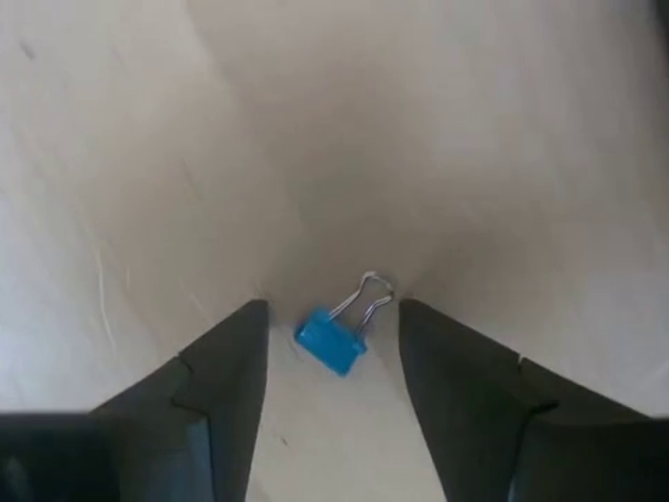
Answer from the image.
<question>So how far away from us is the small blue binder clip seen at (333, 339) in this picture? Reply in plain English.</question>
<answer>The depth is 9.9 centimeters.</answer>
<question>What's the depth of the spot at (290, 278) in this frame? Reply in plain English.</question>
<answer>Somewhere near 10.0 centimeters.</answer>
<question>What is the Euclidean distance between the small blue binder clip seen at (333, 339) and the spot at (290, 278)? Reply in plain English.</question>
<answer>Roughly 1.6 centimeters.</answer>
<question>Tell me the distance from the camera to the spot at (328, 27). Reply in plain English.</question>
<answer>Somewhere near 8.5 centimeters.</answer>
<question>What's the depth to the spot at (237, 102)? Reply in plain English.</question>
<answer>I'd estimate 8.8 centimeters.</answer>
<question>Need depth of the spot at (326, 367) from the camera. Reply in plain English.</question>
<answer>10.6 centimeters, roughly.</answer>
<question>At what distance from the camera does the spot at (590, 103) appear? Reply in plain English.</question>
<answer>Estimated at 9.1 centimeters.</answer>
